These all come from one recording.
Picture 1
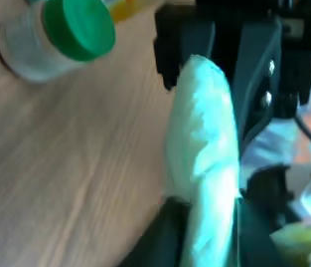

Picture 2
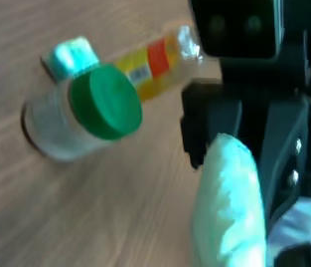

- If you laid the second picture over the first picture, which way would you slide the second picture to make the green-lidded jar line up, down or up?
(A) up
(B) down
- (A) up
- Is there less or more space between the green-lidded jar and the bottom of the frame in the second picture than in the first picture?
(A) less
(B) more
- (A) less
